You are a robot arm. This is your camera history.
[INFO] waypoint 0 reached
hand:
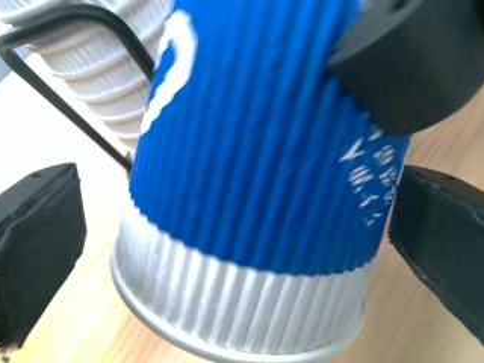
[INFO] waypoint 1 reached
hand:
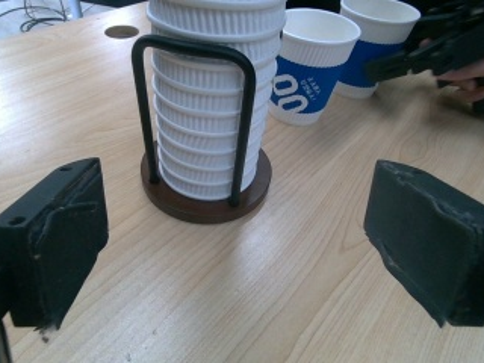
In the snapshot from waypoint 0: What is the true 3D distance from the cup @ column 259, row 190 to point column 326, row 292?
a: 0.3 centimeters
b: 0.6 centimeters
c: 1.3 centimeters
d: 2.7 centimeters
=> d
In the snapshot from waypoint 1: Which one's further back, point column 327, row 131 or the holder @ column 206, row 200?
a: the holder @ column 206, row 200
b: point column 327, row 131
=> b
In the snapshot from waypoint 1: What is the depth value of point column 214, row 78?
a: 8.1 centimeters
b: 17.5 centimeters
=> b
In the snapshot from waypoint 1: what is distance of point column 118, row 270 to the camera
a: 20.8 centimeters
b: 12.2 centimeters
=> a
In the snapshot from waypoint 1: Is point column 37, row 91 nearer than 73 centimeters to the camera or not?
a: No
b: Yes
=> b
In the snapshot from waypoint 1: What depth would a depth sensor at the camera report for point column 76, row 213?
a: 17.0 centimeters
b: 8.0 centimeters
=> b
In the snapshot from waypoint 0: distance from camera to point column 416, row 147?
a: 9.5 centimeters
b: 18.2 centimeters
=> b
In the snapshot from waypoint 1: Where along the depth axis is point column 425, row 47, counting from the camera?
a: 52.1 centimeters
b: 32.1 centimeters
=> b
